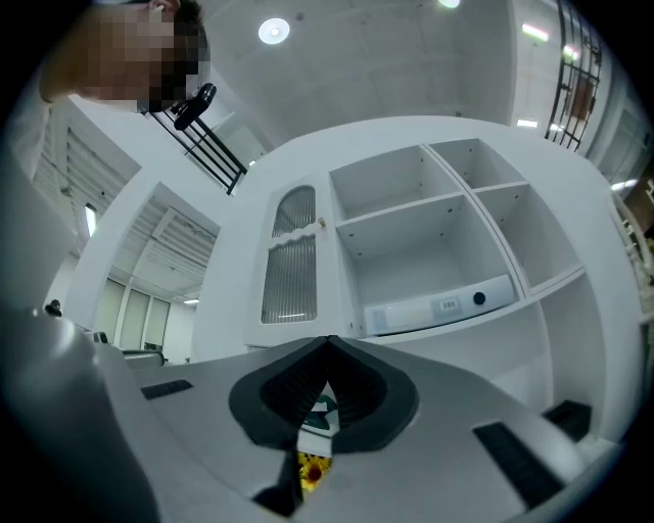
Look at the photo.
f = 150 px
How far is it from point (x=315, y=278) over to point (x=213, y=280), in cm? No need to be exact.
The distance is about 114 cm.
How far is it from point (x=304, y=138) over to point (x=295, y=230), in cm? No need to be exact.
The distance is about 193 cm.
How far is it from point (x=466, y=227) over to point (x=230, y=206), in cm? No need to be exact.
The distance is about 204 cm.
Please verify whether the lens is less than 300 cm from point (x=304, y=138). Reply YES or NO.
YES
